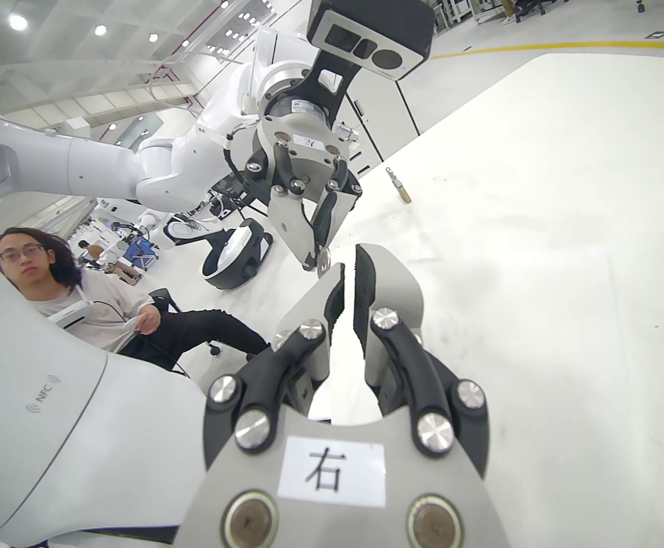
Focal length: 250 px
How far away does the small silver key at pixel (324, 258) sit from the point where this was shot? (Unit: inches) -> Its depth is about 5.8 inches.
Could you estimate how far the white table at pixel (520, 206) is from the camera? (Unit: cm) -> About 27.9 centimeters.
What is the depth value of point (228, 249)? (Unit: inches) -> 92.6 inches.
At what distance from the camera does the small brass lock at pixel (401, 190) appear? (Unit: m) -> It's 0.420 meters away.
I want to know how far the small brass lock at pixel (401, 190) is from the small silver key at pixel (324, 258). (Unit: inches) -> Just about 12.5 inches.
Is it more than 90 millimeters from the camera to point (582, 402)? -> yes
